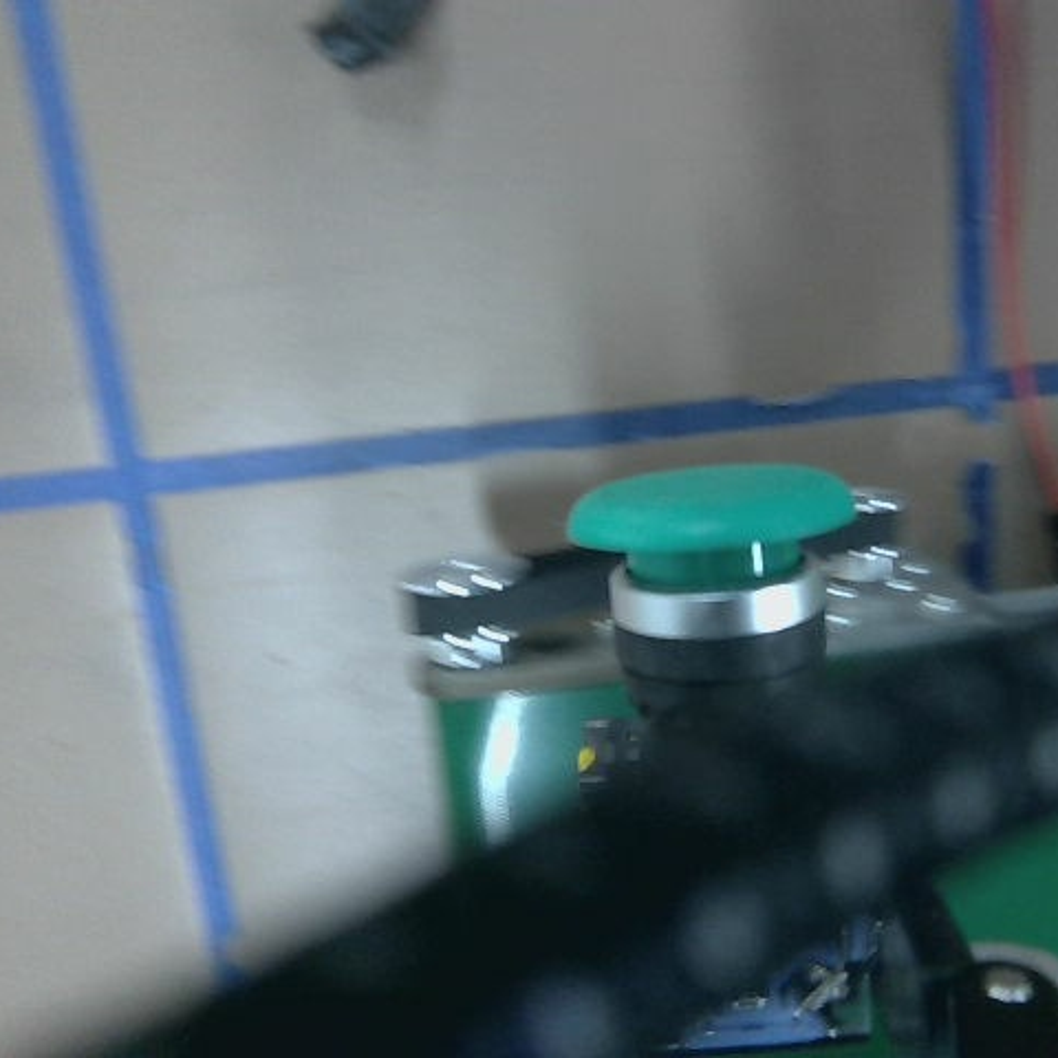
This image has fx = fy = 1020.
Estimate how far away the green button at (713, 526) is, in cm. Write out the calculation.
Physical span ≈ 5.2 cm
Edge pixels: (569, 526), (840, 526)
Span in the image = 840 - 569 = 271 px
Distance = focal length * physical span / span in the image = 1020 * 5.2 / 271 = 19.6 cm
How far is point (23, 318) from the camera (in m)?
0.275
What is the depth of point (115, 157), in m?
0.267
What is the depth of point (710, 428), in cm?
29.3
